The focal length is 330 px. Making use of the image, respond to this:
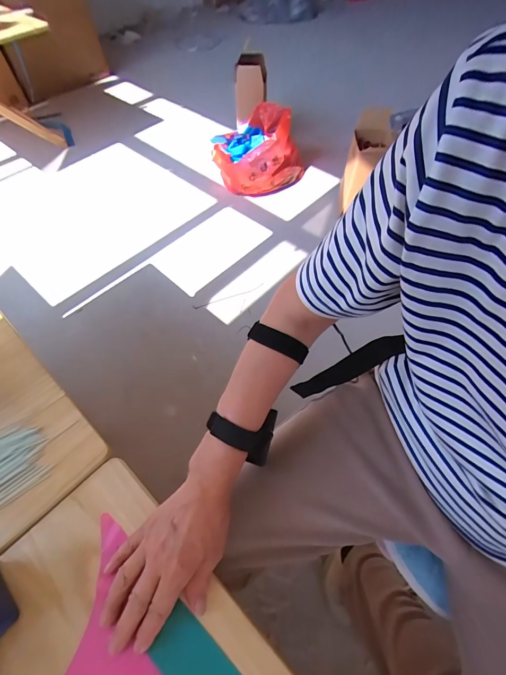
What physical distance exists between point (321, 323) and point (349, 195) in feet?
3.551

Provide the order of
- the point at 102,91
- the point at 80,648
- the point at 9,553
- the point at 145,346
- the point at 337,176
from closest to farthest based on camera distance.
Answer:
the point at 80,648 → the point at 9,553 → the point at 145,346 → the point at 337,176 → the point at 102,91

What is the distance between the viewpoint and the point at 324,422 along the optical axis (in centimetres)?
42.9

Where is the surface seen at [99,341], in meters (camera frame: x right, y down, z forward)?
(-0.504, 0.013, 1.071)

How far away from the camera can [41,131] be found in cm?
168.2

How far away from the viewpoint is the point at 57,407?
455mm

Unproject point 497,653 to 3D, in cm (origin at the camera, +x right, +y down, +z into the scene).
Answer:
(24.7, 32.0, 33.0)

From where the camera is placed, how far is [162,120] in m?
1.944

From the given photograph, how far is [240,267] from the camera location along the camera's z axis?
50.93 inches

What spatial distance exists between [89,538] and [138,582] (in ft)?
0.307

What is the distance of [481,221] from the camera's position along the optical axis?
0.185 m

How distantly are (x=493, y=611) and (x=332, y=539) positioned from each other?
0.166 metres

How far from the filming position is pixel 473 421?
270 millimetres

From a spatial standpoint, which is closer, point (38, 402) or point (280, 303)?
point (280, 303)

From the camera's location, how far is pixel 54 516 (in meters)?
0.387

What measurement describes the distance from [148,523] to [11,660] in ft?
0.570

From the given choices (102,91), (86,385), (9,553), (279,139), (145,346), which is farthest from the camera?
(102,91)

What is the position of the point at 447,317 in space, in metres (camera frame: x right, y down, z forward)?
(0.140, -0.014, 0.235)

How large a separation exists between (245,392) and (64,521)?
26.8 cm

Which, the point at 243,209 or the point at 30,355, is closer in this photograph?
the point at 30,355

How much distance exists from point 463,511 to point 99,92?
275.4 centimetres

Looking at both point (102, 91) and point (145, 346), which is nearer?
point (145, 346)

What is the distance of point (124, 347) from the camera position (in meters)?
1.095
